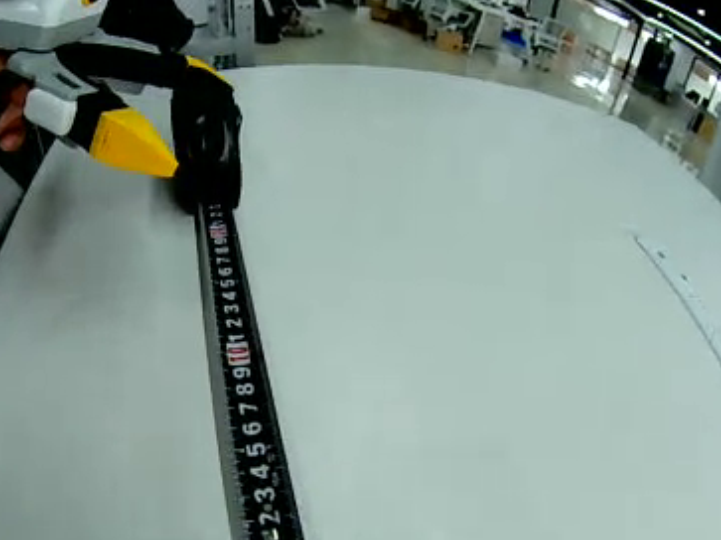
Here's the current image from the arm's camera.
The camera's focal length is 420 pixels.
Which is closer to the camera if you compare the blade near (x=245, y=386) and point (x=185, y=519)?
point (x=185, y=519)
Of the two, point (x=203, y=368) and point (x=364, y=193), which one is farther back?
point (x=364, y=193)
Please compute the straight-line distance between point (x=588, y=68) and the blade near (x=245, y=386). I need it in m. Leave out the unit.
5.169
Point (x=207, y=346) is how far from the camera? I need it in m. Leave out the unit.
0.195
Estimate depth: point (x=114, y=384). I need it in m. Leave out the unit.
0.173
